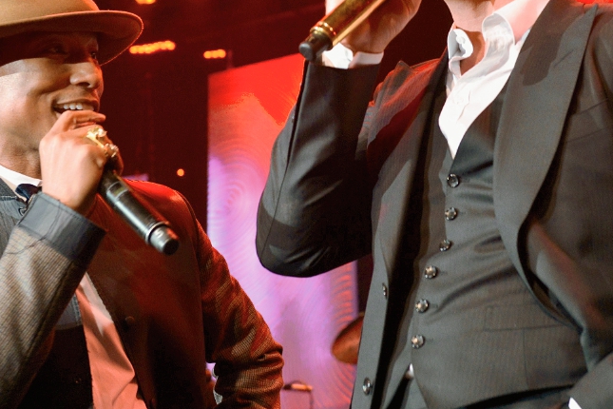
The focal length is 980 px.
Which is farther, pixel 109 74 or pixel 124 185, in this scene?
pixel 109 74

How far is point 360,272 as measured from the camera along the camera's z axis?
6.70m

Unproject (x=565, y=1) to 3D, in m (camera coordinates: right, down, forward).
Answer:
(0.45, -0.36, 1.68)

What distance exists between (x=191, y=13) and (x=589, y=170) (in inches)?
254

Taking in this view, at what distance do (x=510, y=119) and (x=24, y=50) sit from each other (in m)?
1.04

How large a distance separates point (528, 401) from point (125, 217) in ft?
2.37

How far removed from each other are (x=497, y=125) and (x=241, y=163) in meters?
5.75

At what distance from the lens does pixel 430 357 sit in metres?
1.45

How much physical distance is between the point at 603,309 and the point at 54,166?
97cm

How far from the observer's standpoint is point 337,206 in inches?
68.9

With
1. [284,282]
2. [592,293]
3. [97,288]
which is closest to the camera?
[592,293]

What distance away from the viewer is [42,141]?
1806 millimetres

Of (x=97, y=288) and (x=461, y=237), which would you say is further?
(x=97, y=288)

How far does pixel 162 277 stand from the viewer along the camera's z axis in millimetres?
2066

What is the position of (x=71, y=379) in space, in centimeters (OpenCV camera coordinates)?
(-42, 31, 182)

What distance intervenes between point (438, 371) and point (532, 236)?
238 millimetres

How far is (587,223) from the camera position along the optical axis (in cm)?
140

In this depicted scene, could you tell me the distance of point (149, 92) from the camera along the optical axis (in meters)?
7.70

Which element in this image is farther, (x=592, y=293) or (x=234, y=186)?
(x=234, y=186)

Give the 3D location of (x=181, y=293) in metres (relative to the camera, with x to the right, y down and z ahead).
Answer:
(-0.26, 0.19, 2.09)

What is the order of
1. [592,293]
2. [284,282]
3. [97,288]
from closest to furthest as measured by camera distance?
1. [592,293]
2. [97,288]
3. [284,282]

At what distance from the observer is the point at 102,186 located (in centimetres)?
176

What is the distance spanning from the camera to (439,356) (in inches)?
56.6
